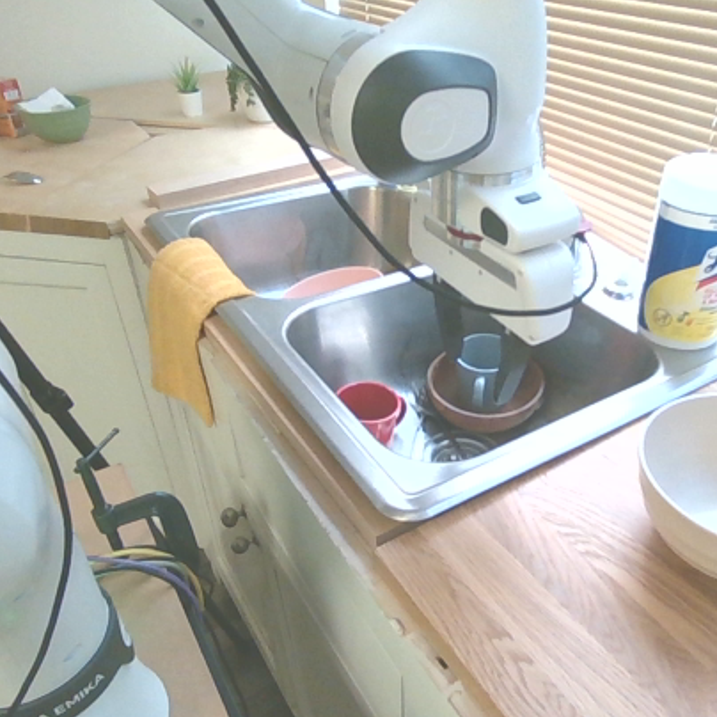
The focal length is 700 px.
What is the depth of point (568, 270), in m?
0.54
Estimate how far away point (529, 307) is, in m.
0.54
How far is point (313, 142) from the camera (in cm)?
51.2
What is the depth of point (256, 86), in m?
0.52
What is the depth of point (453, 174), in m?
0.53
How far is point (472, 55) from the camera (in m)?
0.45
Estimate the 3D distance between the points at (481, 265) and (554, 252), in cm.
7.4
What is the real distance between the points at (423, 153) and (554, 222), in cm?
11.9
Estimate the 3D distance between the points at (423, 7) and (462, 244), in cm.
19.6
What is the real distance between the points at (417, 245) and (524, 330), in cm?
16.6
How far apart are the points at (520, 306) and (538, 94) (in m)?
0.15
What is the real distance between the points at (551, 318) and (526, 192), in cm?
9.8
